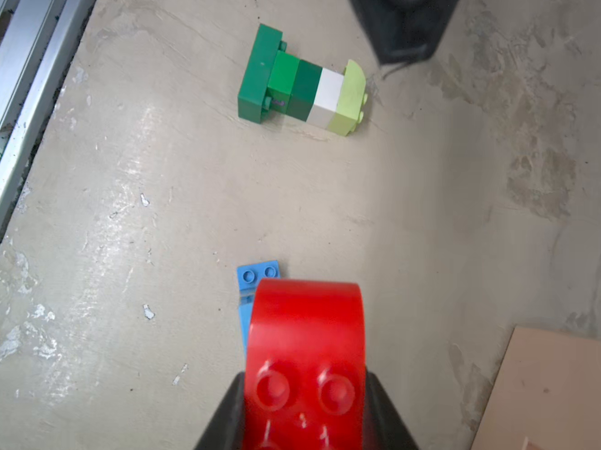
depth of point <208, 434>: 0.063 meters.
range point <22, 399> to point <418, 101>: 0.392 meters.
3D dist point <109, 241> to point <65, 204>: 0.041 meters.
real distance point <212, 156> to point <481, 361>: 0.295 meters.
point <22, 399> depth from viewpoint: 0.212 meters.
